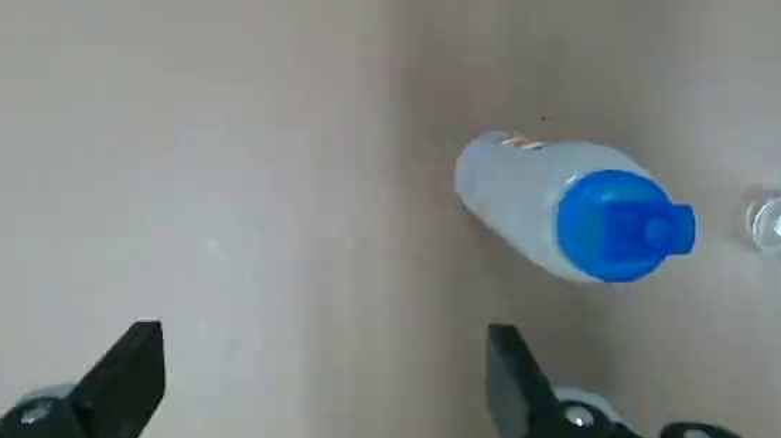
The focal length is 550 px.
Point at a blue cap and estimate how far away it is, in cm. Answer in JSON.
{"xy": [620, 225], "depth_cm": 29.4}
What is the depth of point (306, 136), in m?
0.536
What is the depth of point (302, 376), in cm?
55.2
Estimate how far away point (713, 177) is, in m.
0.549
